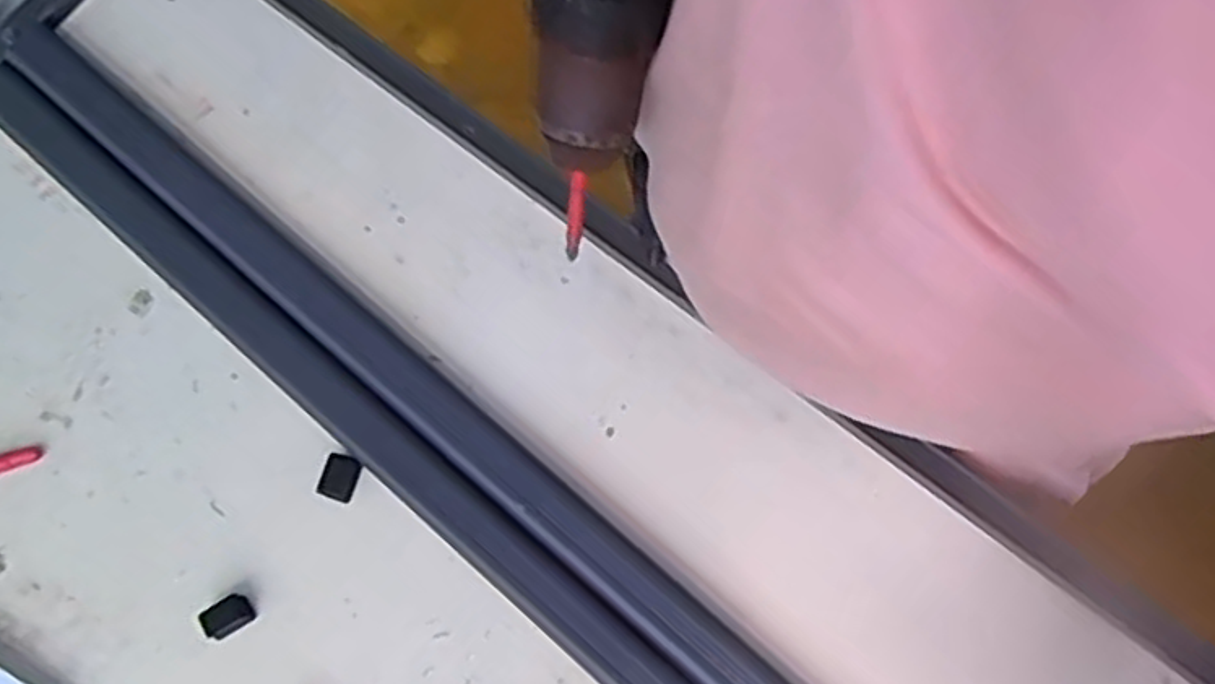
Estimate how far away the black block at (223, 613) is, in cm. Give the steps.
Endpoints: (202, 632), (252, 601)
Actual size ≈ 2.9 cm
Size in pixels = √((252 − 202)² + (632 − 601)²) = 59 px
Focal length ≈ 970 px
Distance from the camera = focal length × actual size ÷ size in pixels = 970 × 2.9 ÷ 59 = 47.7 cm
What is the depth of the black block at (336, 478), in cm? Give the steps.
Endpoints: (348, 454), (330, 500)
Actual size ≈ 2.5 cm
Size in pixels = √((348 − 330)² + (500 − 454)²) = 49 px
Distance from the camera = focal length × actual size ÷ size in pixels = 970 × 2.5 ÷ 49 = 49.5 cm
